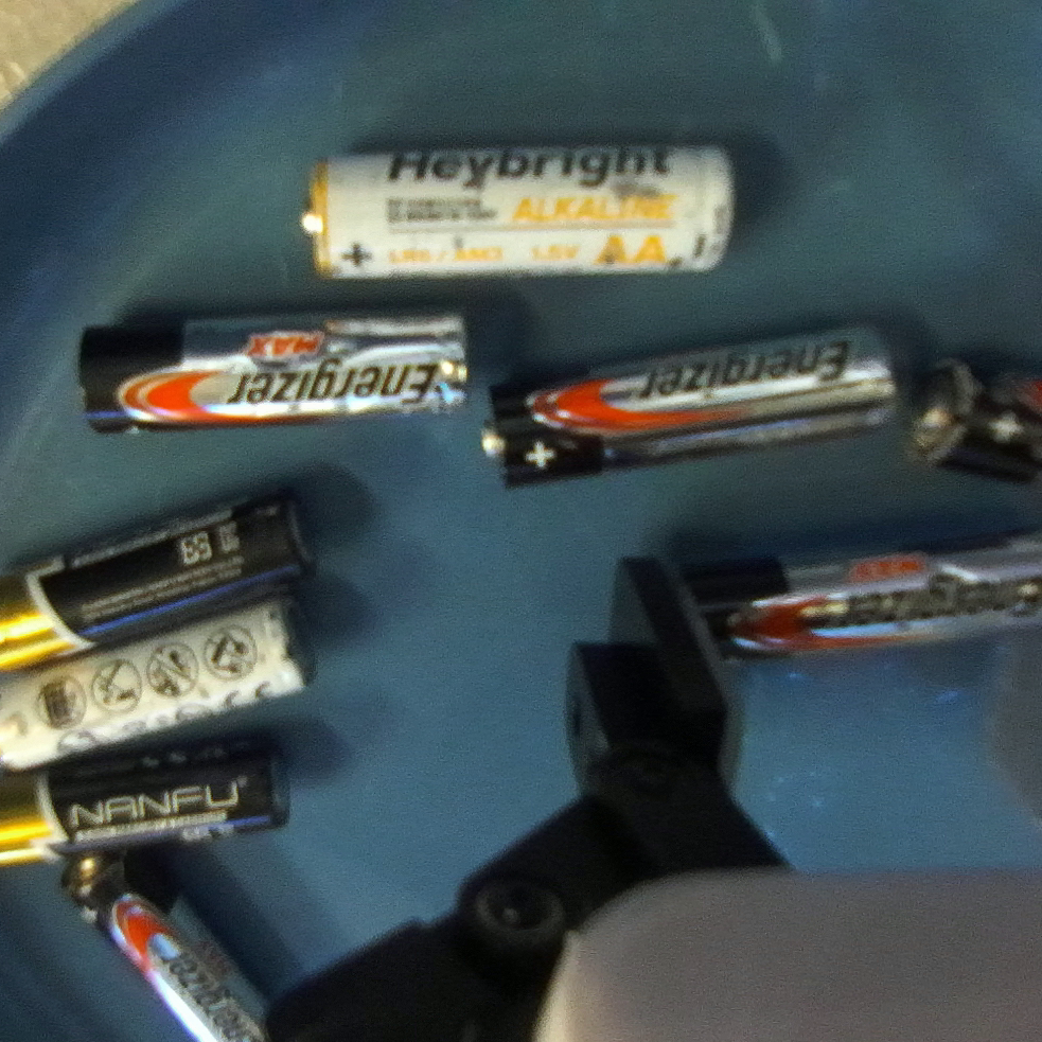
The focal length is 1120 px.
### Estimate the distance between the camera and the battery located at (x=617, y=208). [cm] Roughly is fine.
about 13 cm

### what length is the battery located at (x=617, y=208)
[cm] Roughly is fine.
about 5 cm

